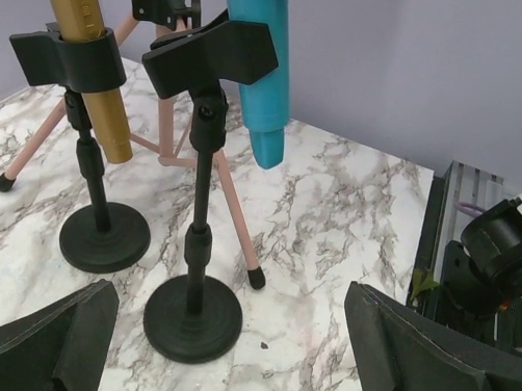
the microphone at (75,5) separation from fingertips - 26.7 cm
